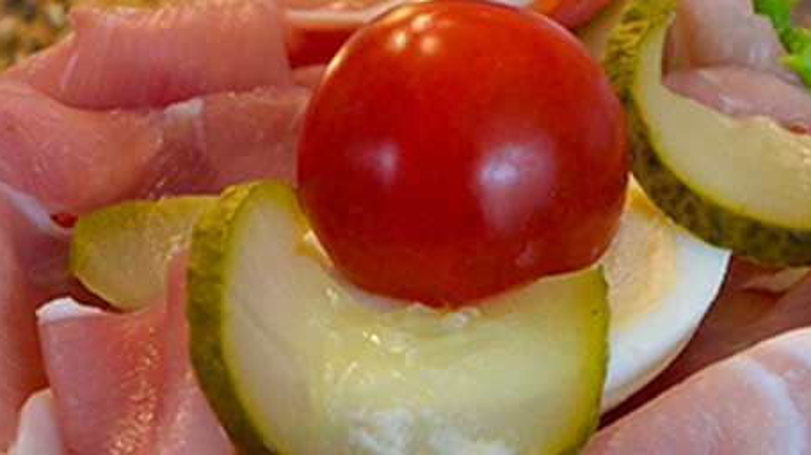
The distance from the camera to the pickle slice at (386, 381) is 24.2 cm.
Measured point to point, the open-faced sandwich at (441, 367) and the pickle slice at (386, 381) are 0.5 cm apart.
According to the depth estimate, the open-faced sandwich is 24.3 cm from the camera.
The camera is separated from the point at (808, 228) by 26.0 cm.
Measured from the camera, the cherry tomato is 24.9 cm away.
